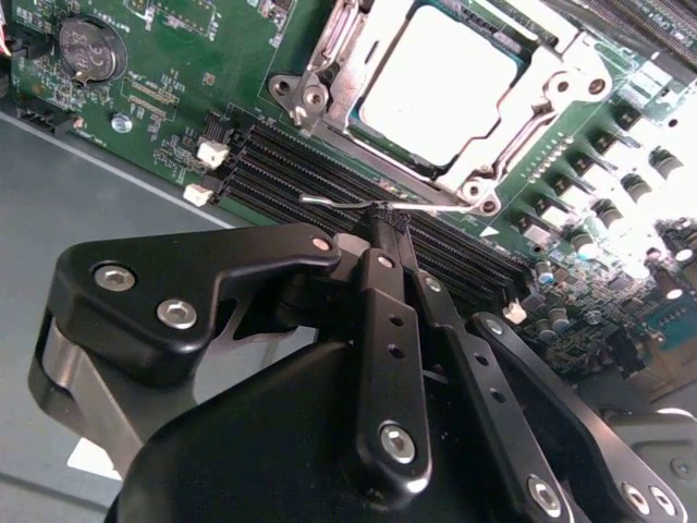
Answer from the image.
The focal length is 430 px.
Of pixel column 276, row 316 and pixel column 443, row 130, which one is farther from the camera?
Pixel column 443, row 130.
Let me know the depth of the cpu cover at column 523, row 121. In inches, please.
5.9 inches.
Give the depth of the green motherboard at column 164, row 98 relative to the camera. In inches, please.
6.5 inches.
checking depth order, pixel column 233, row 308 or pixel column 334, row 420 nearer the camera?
Pixel column 334, row 420.
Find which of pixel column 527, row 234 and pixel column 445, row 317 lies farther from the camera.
Pixel column 527, row 234.
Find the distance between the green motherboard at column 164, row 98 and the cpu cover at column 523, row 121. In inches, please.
5.3 inches.
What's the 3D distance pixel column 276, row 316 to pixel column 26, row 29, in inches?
5.7 inches.
